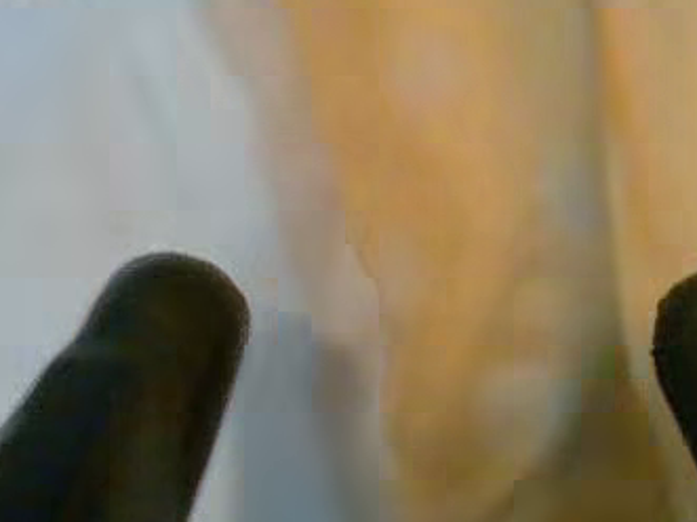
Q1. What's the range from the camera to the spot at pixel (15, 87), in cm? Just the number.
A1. 16.2

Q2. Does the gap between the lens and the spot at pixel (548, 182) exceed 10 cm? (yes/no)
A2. Yes

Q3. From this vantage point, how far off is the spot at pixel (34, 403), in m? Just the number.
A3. 0.072

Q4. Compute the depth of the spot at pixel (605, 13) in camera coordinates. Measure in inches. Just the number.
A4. 5.4

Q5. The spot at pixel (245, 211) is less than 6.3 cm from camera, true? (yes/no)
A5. No

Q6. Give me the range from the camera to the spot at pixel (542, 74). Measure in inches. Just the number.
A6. 5.3

